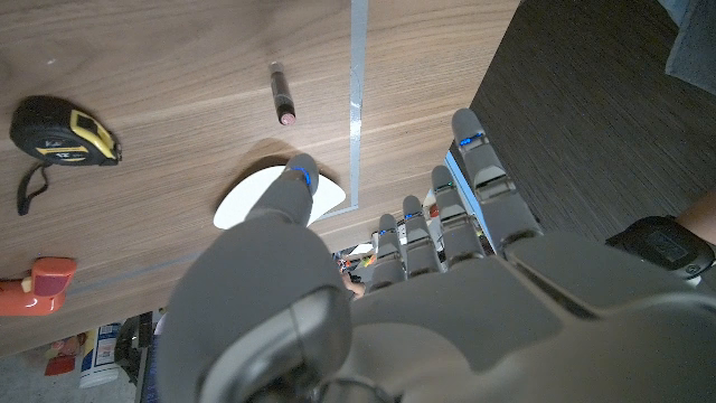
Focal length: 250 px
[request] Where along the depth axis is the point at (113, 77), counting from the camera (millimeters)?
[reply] 248 millimeters
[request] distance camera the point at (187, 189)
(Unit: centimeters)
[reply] 40.3 centimeters
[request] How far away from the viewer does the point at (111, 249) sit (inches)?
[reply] 18.4 inches
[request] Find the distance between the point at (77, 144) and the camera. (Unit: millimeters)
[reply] 254 millimeters
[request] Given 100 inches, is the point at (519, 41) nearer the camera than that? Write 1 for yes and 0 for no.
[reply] 1
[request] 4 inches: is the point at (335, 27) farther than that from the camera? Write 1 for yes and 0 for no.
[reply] 1
